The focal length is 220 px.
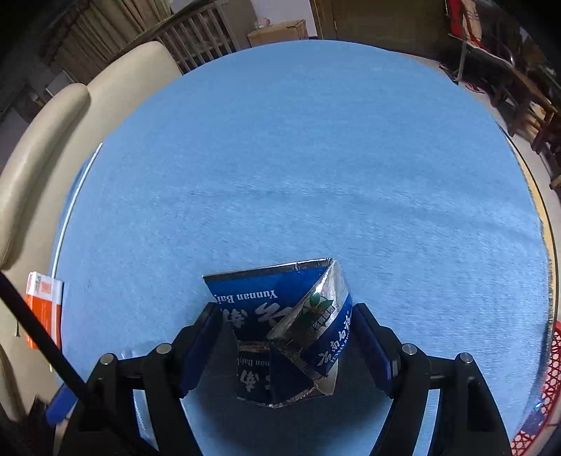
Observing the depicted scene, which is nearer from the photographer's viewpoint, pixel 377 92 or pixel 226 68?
pixel 377 92

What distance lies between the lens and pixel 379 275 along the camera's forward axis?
0.131 m

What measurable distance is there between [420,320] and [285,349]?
0.293 feet

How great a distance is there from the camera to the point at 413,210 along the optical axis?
0.456 ft

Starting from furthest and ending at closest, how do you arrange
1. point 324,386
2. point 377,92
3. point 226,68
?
point 226,68 → point 377,92 → point 324,386

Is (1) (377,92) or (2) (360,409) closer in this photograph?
(2) (360,409)

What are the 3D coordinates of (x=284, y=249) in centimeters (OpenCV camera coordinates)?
(0.1, 0.2, 15.4)

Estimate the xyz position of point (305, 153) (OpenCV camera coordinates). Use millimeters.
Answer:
(20, -84, 180)

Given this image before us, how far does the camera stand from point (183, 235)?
0.182 m

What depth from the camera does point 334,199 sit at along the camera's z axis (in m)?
0.157

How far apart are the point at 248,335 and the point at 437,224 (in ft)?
0.494

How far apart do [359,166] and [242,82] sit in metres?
0.250

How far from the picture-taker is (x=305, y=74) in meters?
0.236

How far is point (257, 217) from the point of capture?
0.168 metres

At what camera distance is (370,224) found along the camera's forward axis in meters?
0.144

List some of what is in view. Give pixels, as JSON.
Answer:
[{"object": "beige armchair", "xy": [53, 140]}, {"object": "red basket", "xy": [547, 396]}]

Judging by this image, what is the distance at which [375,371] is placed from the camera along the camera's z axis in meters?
0.077

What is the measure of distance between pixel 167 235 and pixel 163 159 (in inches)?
4.87
